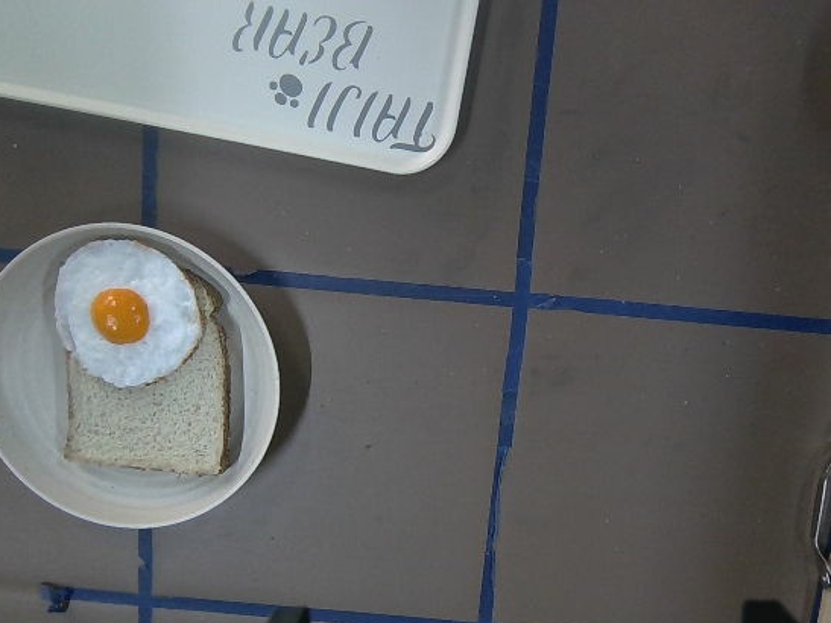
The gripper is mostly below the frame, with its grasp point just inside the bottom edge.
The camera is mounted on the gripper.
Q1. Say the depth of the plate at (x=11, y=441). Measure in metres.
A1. 0.464 m.

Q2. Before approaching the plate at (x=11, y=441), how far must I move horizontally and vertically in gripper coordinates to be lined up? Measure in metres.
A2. Go 0.315 m left and 0.026 m down.

